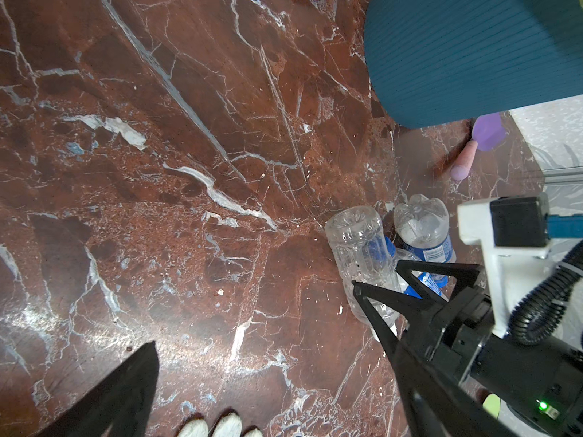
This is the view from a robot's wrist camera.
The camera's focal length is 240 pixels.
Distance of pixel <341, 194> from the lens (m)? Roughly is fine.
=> about 0.32 m
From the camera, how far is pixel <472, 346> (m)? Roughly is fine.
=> about 0.17 m
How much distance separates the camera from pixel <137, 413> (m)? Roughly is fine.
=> about 0.08 m
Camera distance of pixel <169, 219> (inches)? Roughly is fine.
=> about 8 in
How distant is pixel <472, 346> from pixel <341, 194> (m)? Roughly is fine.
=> about 0.19 m
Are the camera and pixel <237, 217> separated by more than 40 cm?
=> no
